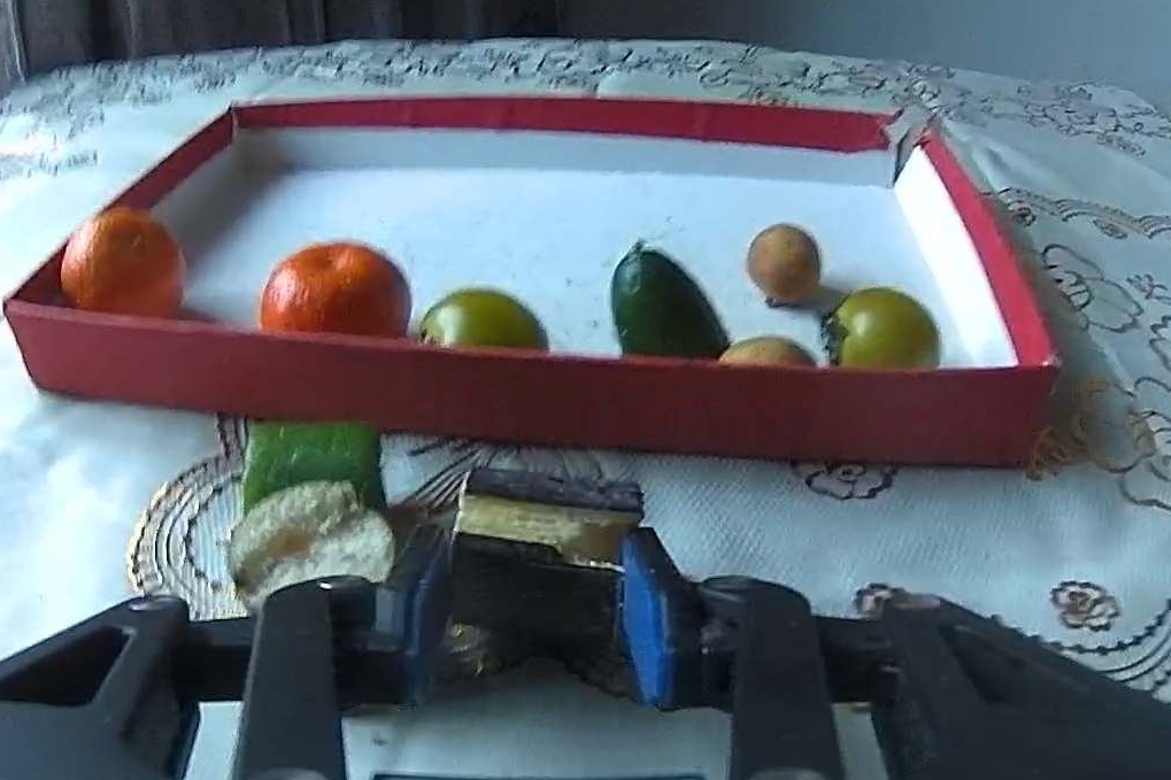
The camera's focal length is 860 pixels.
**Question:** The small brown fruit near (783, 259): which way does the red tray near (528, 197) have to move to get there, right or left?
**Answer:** Right

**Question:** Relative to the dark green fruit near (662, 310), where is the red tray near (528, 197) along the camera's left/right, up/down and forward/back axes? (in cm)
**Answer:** Left 3.8 centimetres, up 5.2 centimetres and forward 12.7 centimetres

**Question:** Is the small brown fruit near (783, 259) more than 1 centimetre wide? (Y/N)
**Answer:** Y

